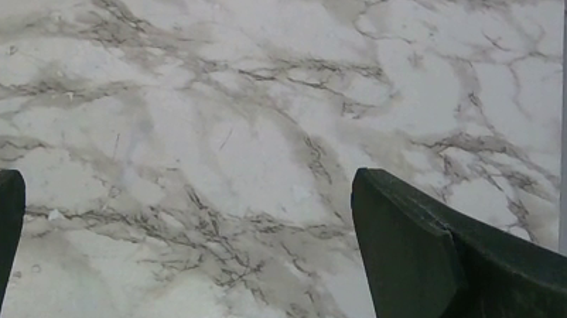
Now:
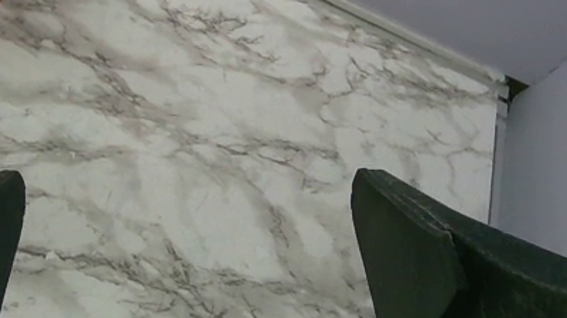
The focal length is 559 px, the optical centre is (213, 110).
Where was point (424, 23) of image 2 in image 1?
out of view
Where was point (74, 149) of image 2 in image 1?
[71, 89]
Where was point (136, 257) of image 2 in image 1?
[154, 209]
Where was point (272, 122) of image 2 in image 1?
[301, 39]
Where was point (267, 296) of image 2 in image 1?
[311, 241]
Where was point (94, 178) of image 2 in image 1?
[97, 121]
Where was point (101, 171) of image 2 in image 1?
[105, 112]
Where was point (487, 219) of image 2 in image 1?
[560, 134]
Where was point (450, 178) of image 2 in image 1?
[514, 89]
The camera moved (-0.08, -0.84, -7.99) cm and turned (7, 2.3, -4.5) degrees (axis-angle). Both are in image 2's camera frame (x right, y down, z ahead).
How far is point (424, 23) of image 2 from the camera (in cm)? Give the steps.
In image 1: out of view, so can't triangulate
Depth by eye: about 68.2 cm
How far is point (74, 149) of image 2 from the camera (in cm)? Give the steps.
In image 1: (71, 89)
Lens distortion: small
Corrected for the turn = (71, 89) rotated by (-7, -2.3, 4.5) degrees = (46, 145)
Parallax in x = 46 - 74 = -28 px
Pixels from centre = 46 - 213 = -167 px
Depth = (focal length * move right - pixels from centre * move ahead) / parallax = (559 * (-0.08) - (-167) * (-7.99)) / (-28) = (-44.72 - 1334.33) / (-28) = -1379.05 / (-28) = 49.3 cm
